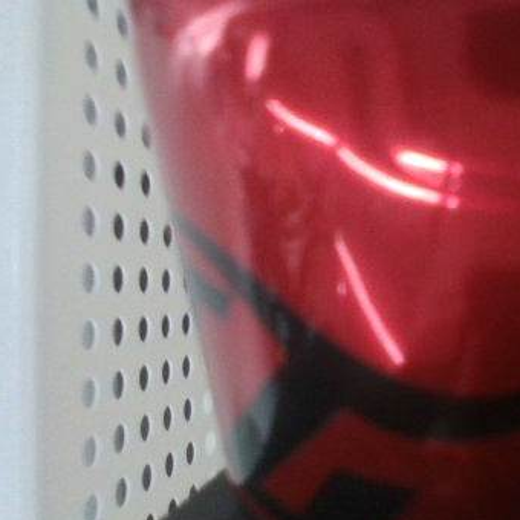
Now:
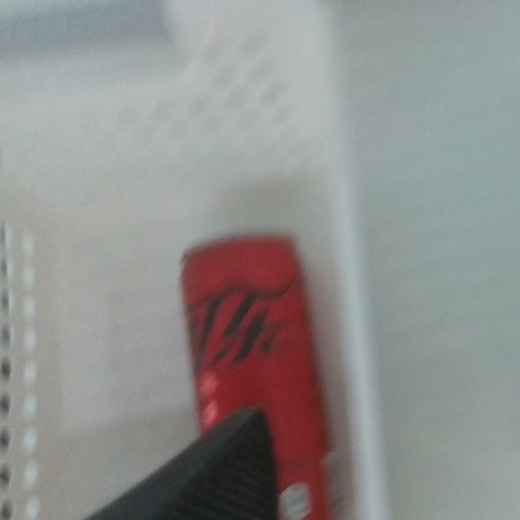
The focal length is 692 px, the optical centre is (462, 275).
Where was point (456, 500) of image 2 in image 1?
out of view
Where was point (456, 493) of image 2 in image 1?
out of view
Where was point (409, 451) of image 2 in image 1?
out of view
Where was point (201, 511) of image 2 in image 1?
on the gripper
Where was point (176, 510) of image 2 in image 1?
on the gripper
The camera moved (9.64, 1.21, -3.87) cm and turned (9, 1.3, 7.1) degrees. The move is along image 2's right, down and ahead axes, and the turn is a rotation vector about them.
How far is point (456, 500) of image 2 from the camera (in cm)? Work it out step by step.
In image 1: out of view, so can't triangulate
Depth ≈ 34.3 cm
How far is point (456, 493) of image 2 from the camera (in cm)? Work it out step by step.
In image 1: out of view, so can't triangulate
Depth ≈ 34.4 cm
